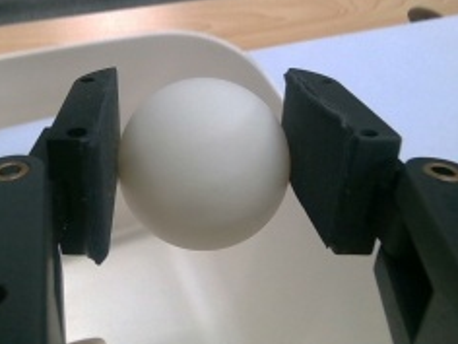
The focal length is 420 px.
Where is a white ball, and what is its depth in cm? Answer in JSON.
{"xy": [204, 148], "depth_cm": 10.1}
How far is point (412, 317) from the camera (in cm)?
7.1
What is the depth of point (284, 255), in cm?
18.4
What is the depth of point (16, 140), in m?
0.301
